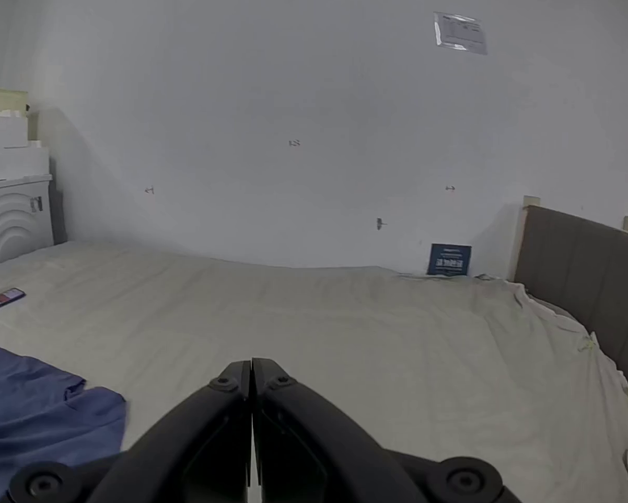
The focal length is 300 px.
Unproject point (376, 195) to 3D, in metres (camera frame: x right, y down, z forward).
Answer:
(0.242, -0.208, 1.103)

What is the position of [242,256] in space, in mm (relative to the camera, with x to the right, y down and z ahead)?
(-293, 22, 1200)

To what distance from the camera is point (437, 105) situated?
39.05 inches

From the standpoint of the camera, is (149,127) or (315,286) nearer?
(315,286)

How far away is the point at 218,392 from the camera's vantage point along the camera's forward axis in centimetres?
8.1

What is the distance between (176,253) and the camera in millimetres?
1138

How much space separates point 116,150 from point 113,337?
1.018 m

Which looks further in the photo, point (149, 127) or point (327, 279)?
point (149, 127)

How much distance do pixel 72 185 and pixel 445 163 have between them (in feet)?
5.847

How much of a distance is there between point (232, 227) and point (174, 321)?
1.975 ft

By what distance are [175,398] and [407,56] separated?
1.260 meters

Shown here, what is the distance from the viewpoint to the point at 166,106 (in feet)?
3.439

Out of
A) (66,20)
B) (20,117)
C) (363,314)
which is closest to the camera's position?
(363,314)

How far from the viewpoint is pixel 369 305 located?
32.13 inches

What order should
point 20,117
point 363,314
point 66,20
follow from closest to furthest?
point 363,314 < point 20,117 < point 66,20

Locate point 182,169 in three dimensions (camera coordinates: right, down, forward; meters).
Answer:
(-0.542, -0.343, 1.120)

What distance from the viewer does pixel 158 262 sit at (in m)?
1.012

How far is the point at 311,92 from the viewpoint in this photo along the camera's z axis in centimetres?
101.1

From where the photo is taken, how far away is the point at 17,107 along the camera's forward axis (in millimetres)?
879

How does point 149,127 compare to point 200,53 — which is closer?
point 200,53

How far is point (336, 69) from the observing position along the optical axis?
97.9cm

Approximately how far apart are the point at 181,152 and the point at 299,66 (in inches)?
23.59

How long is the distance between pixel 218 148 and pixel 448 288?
1.000m
